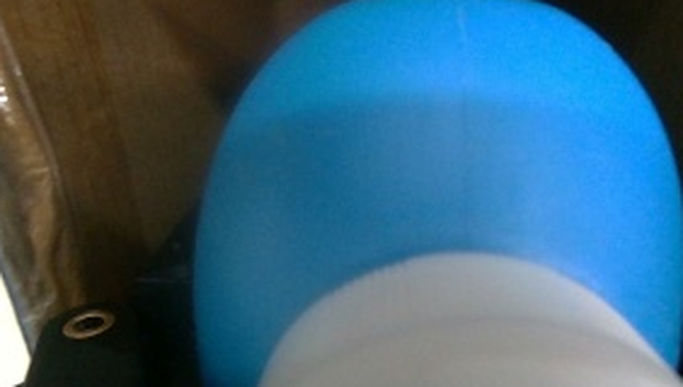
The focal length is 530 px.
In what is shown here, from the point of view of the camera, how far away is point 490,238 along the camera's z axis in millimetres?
64

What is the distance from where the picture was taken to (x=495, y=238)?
64mm

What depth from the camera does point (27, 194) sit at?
0.182 ft

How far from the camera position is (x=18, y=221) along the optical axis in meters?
0.057

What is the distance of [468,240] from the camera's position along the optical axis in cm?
6.4

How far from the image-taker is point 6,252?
0.189ft

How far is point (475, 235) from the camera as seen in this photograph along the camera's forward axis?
0.211 feet

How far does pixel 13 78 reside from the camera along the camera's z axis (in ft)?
0.169

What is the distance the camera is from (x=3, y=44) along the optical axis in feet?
0.165
